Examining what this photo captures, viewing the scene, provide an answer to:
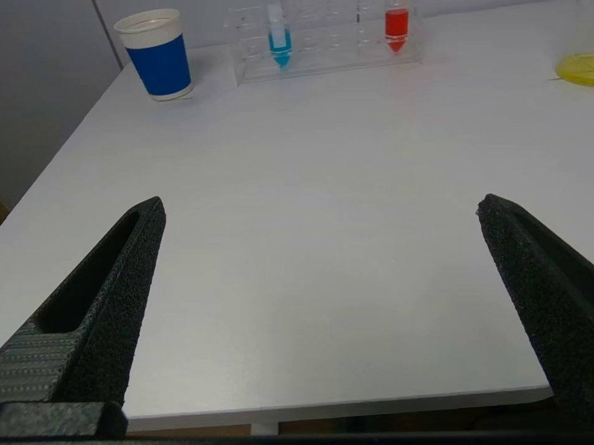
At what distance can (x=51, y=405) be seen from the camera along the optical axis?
0.060 meters

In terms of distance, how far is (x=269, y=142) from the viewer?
15.88 inches

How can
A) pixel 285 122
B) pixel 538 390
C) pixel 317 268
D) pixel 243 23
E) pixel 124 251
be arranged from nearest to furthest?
pixel 124 251, pixel 538 390, pixel 317 268, pixel 285 122, pixel 243 23

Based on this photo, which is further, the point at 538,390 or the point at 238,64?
the point at 238,64

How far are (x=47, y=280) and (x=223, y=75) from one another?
355 mm

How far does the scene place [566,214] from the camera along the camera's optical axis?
0.280m

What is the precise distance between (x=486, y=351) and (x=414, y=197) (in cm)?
13.3

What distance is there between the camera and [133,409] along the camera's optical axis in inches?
8.67

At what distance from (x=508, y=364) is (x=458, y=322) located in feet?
0.108

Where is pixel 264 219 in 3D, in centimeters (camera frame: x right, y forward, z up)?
(-2.6, 31.9, 0.3)

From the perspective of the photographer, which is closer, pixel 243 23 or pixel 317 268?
pixel 317 268

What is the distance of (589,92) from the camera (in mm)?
394

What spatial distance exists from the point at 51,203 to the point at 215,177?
15.9 cm

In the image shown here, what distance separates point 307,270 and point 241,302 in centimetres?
4.9

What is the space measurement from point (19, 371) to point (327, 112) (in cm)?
40.1

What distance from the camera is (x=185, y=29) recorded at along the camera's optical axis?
2.106 feet

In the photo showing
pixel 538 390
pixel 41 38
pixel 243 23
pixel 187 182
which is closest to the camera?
pixel 538 390

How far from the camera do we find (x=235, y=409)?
0.213 m

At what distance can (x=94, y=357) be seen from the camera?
0.075 metres

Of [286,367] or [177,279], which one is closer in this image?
[286,367]

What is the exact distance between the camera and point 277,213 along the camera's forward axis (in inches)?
12.69

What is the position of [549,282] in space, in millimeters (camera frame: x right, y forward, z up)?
(54, 85, -13)

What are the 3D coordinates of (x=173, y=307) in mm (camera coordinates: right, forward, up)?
(-83, 267, -57)
